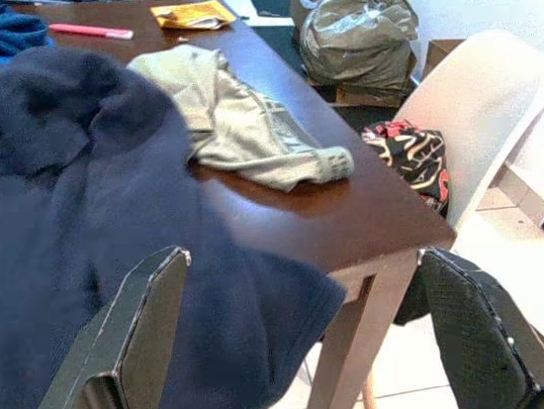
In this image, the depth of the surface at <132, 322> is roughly 0.075 metres.
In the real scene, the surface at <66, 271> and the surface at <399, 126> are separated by 0.539 metres, point to point.
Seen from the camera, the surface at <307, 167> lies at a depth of 0.328 metres.
